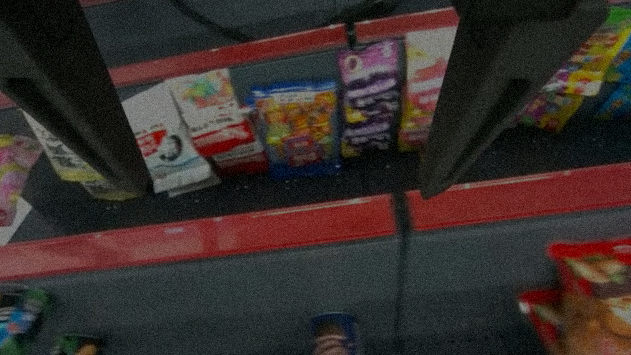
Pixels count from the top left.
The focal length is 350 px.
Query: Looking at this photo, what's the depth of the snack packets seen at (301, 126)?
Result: 69.8 centimetres
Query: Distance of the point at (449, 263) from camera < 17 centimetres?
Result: no
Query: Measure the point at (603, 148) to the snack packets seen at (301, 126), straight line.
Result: 65.5 centimetres
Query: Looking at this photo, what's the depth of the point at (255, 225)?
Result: 35.9 centimetres
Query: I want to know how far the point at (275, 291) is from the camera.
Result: 41.7 centimetres
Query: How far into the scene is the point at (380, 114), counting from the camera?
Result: 71.5 centimetres
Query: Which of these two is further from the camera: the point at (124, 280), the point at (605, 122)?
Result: the point at (605, 122)
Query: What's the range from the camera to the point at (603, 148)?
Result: 77.0 centimetres
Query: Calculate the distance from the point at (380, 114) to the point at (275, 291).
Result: 43.5 centimetres
